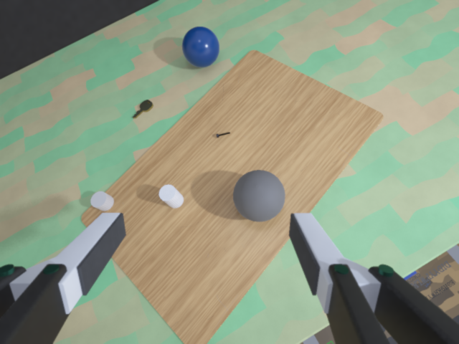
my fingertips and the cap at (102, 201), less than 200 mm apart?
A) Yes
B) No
B
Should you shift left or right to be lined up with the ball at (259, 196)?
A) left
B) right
B
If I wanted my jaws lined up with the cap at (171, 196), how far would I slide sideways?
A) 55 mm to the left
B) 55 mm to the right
A
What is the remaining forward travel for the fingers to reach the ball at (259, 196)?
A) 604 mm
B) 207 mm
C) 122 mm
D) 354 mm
C
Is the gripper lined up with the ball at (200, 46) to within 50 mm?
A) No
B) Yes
A
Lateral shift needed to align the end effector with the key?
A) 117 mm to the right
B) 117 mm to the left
B
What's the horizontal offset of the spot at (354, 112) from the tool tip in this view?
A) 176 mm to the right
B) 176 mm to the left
A
